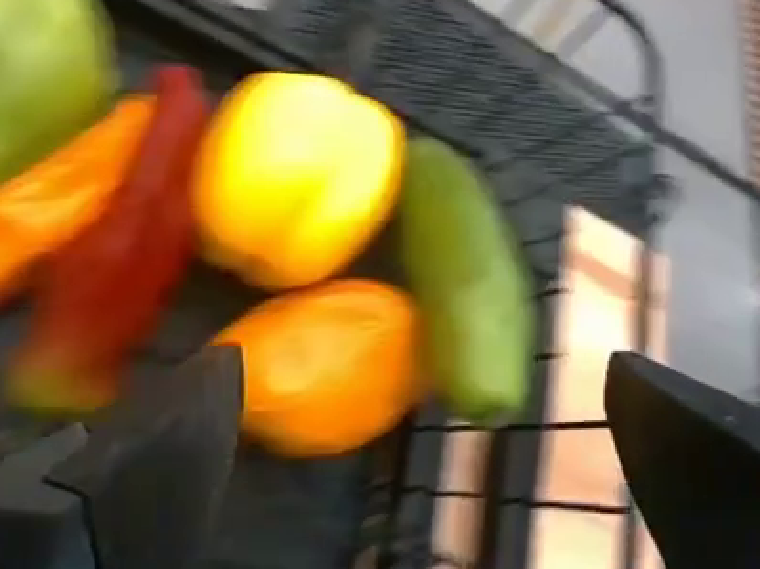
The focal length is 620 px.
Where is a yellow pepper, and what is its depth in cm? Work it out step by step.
Location: (295, 176)
Opposite edges: (248, 283), (341, 82)
Size in the image = sqrt((341 - 248)**2 + (283 - 82)**2) = 221 px
True size ~ 8.4 cm
Depth = focal length * true size / size in the image = 620 * 8.4 / 221 = 23.6 cm
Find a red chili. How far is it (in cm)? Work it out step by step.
Location: (123, 231)
Opposite edges: (34, 407), (209, 103)
Size in the image = sqrt((209 - 34)**2 + (407 - 103)**2) = 351 px
True size ~ 11.9 cm
Depth = focal length * true size / size in the image = 620 * 11.9 / 351 = 21.0 cm
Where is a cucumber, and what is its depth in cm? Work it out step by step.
Location: (466, 291)
Opposite edges: (412, 291), (525, 263)
Size in the image = sqrt((525 - 412)**2 + (291 - 263)**2) = 116 px
True size ~ 4.3 cm
Depth = focal length * true size / size in the image = 620 * 4.3 / 116 = 23.0 cm
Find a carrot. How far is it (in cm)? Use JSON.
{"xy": [0, 231], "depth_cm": 20.0}
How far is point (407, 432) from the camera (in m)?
0.274
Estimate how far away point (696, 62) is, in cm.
222.4
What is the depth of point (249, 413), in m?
0.207
